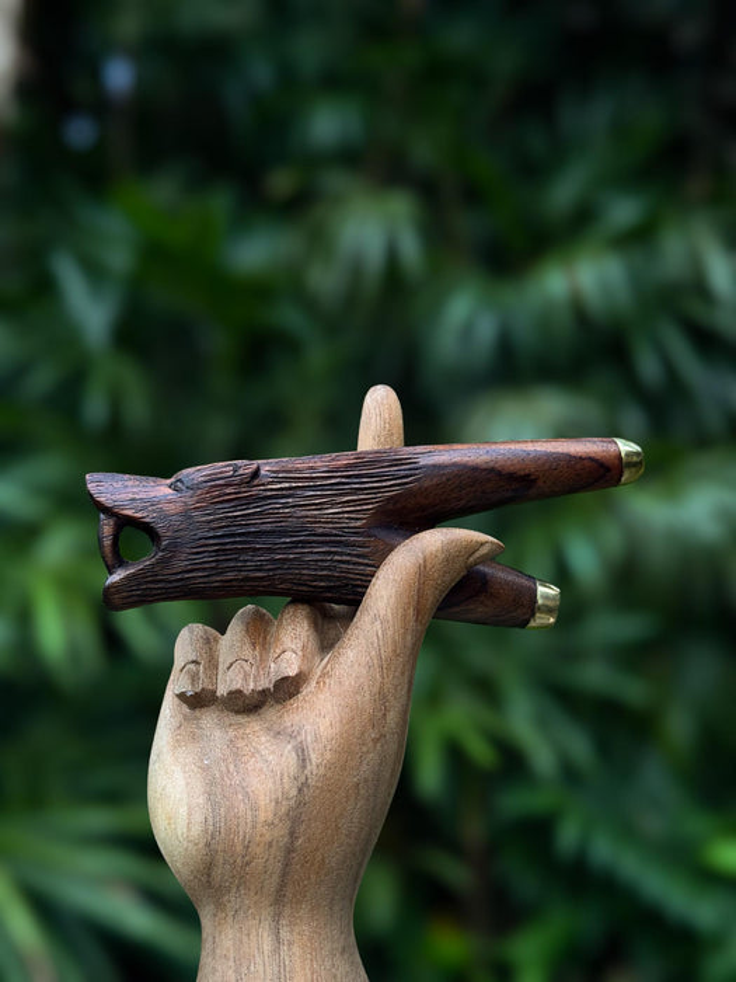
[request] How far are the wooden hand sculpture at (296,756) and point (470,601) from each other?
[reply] about 4.7 centimeters
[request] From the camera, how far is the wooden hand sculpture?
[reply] about 27.1 centimeters
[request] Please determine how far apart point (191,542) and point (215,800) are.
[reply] about 4.8 centimeters
